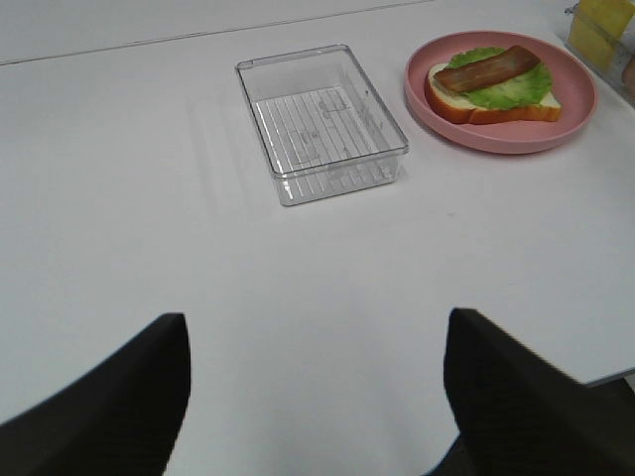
Of the spot at [487, 274] and the spot at [526, 130], which is a longer way from the camera? -> the spot at [526, 130]
Tell me by how much the spot at [113, 271] is farther from the camera than the spot at [252, 378]. I need it in mm. -> 63 mm
Range to the spot at [206, 151] (mm)? -> 525 mm
What is the depth value of the spot at [582, 223] (mm)? -> 457 mm
Straight-line distance, the spot at [582, 223] to the spot at [252, 378] (mm)? -> 329 mm
